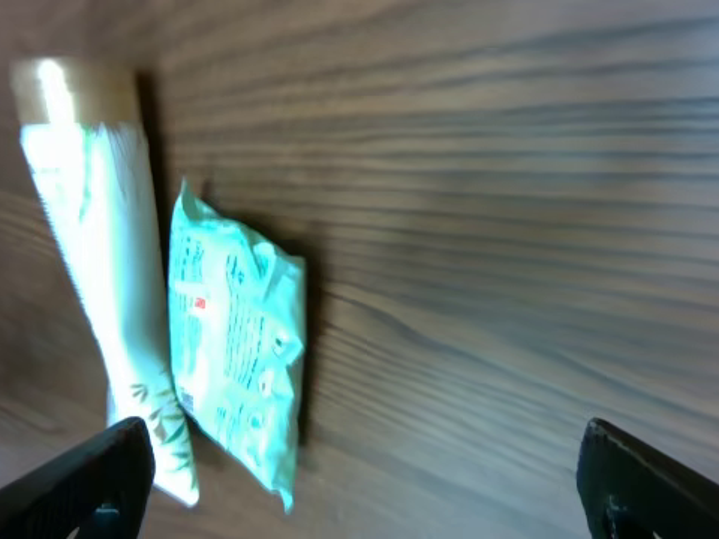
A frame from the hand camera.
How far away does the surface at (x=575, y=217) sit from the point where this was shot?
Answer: That's 15.7 centimetres.
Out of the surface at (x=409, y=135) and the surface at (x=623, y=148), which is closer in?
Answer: It looks like the surface at (x=623, y=148) is nearer.
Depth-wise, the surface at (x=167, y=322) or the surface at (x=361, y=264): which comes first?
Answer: That's the surface at (x=361, y=264).
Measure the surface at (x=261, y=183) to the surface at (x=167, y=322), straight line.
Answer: roughly 8.3 centimetres
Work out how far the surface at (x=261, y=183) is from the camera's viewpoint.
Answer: Depth: 20.9 centimetres.
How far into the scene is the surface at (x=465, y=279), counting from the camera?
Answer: About 17.9 centimetres.
